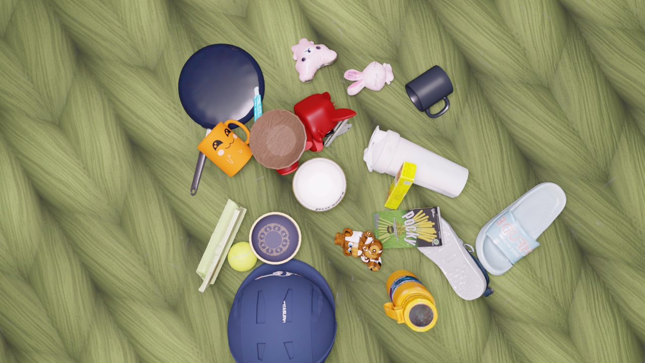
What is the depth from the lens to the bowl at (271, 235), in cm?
102.5
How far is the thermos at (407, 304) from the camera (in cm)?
93.5
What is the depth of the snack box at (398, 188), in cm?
97.8
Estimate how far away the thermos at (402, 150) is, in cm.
100.6
